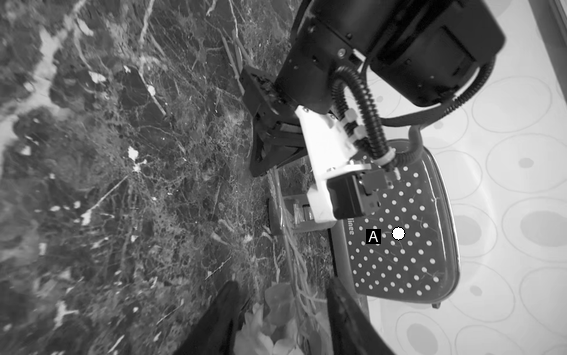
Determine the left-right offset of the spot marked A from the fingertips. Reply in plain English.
Centering the tool tip on the spot marked A calls for a sideways translation of 18.2 cm to the right.

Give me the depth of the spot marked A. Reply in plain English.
From the look of it, the spot marked A is 31.4 cm from the camera.

